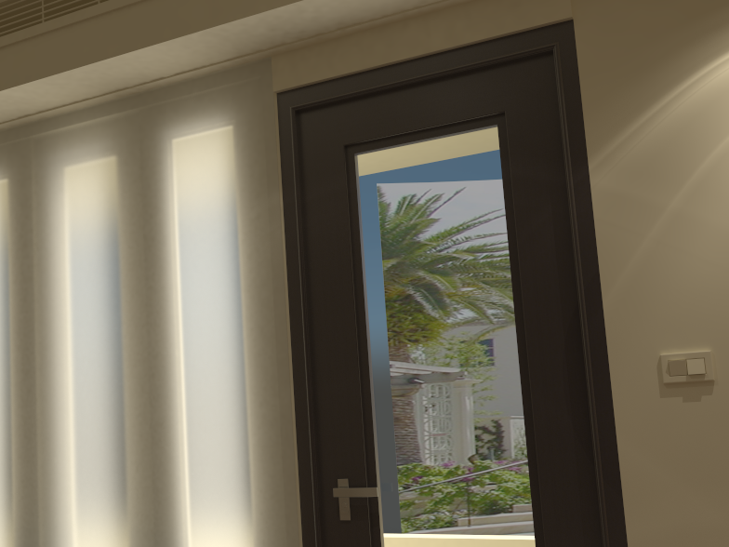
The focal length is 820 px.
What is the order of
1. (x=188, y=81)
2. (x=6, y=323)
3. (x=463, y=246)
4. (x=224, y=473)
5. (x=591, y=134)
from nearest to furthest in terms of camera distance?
1. (x=591, y=134)
2. (x=463, y=246)
3. (x=224, y=473)
4. (x=188, y=81)
5. (x=6, y=323)

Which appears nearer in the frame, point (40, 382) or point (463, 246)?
point (463, 246)

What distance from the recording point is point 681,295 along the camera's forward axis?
227cm

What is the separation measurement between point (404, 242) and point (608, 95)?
76cm

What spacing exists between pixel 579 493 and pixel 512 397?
0.33m

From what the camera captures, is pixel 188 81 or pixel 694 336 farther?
pixel 188 81

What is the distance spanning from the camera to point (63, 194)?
10.5 ft

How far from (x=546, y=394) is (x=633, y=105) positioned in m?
0.86

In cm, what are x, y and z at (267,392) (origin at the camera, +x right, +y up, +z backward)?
(-33, -40, -274)

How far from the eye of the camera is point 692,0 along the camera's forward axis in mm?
2345

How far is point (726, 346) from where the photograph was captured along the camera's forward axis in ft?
7.24

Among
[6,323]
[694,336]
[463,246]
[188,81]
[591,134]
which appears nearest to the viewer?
[694,336]

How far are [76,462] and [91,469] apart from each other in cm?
8

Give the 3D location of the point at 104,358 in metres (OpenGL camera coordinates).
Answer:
(-0.97, -0.32, -3.04)

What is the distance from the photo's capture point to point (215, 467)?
9.16 feet

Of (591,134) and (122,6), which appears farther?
(122,6)

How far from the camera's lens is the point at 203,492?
9.19ft

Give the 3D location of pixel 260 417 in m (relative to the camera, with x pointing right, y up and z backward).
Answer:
(-0.35, -0.48, -2.74)

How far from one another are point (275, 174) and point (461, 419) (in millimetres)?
1030

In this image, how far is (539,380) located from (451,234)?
532mm

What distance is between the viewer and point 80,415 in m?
3.06

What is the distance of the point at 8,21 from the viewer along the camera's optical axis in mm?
3199

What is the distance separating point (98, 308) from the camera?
308cm
